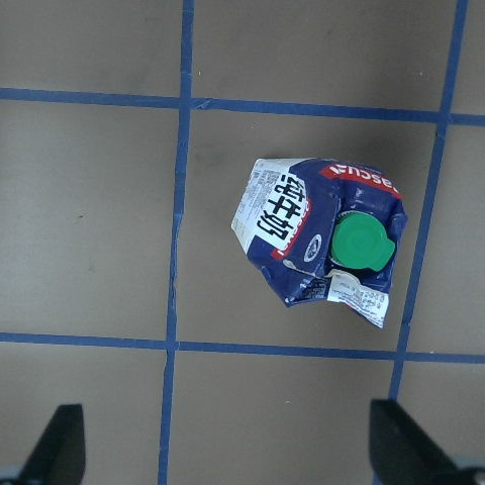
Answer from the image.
How wide is the green cap, for grasping purposes?
=> 3.4cm
In this picture, how far from the camera is the green cap?
=> 25.9cm
